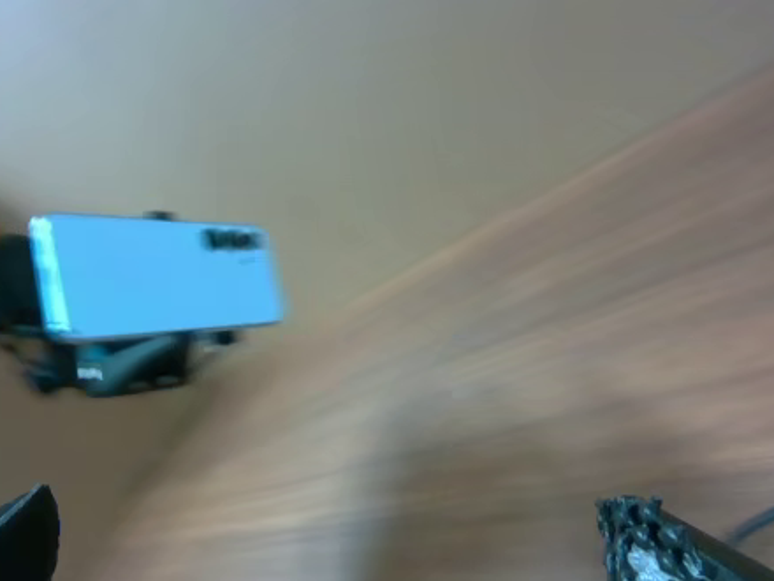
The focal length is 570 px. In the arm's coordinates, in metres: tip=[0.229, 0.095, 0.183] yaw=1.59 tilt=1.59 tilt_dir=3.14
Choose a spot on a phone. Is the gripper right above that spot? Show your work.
Phone: at (141, 277)
Going straight down, the gripper lands: below the picture
Gap right in the picture ≈ -0.103 m
Gap up in the picture ≈ 0.225 m
Picture right, in the arm's axes = (cos(yaw), sin(yaw)) = (cos(1.59), sin(1.59)) = (-0.019, 1.000)
Picture up, in the arm's axes = (-sin(yaw), cos(yaw)) = (-1.000, -0.019)
Move = gap right × picture right + gap up × picture up = -0.103 × (-0.019, 1.000) + 0.225 × (-1.000, -0.019) = (-0.223, -0.107) m
New position = tip + move = (0.229, 0.095) + (-0.223, -0.107) = (0.006, -0.012) m
Length of the move = √((-0.223)² + (-0.107)²) = 0.247 m
Lined up (within 0.02 m)? 0.247 ≥ 0.02, so no
